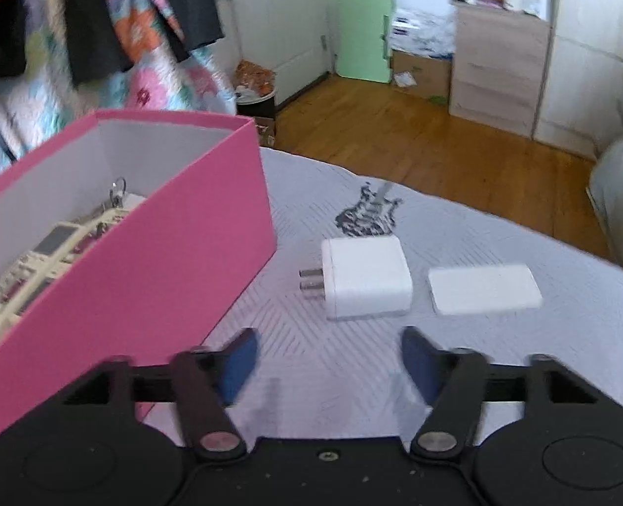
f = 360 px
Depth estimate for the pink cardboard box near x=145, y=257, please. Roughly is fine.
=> Somewhere near 17 cm.
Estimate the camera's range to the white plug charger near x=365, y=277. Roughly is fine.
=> Roughly 23 cm.
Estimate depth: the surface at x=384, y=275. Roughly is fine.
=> Roughly 22 cm.
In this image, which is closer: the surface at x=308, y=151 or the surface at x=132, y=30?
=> The surface at x=132, y=30 is nearer the lens.
